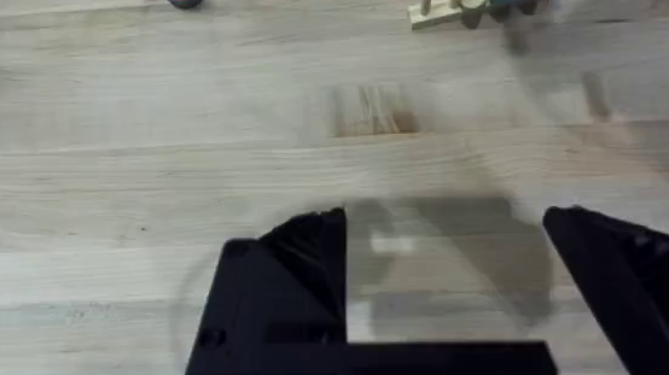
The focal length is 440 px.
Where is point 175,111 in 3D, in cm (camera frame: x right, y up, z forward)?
(-14.6, 7.0, 40.9)

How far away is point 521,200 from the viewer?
371 mm

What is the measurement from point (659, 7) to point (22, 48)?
0.59 meters

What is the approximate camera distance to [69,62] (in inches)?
16.68

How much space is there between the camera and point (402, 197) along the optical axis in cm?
38.1

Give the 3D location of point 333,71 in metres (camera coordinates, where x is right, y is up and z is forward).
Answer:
(0.000, 0.105, 0.398)

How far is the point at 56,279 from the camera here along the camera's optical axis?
1.323 feet

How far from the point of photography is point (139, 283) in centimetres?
39.6

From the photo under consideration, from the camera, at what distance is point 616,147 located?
36.7cm

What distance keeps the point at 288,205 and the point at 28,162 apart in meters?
0.25

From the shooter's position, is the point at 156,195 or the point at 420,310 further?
the point at 156,195

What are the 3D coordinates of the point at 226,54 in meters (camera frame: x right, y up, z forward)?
(-0.100, 0.123, 0.410)

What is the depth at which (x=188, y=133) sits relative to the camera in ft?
1.33

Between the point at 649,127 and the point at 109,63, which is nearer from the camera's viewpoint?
the point at 649,127

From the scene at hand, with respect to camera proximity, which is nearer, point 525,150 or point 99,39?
point 525,150

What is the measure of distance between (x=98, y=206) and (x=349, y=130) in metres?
0.24

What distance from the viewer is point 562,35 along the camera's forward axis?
0.38 metres

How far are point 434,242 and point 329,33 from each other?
211mm

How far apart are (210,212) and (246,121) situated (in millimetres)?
89

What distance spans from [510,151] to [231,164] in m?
0.25

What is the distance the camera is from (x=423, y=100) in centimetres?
38.7
